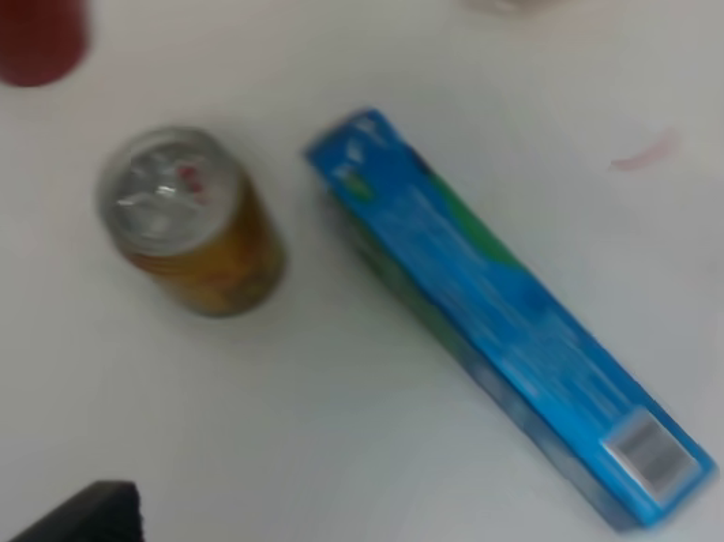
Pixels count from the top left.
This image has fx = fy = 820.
Q1. How long is the blue toothpaste box physically (metres)?
A1. 0.228 metres.

Q2. Estimate how far the red can at (41, 33) lies from the blue toothpaste box at (505, 313) in the physical scene. Report lengths in metres.
A2. 0.286 metres.

Q3. So how far away from us is the red can in this picture (metres)?
A3. 0.432 metres.

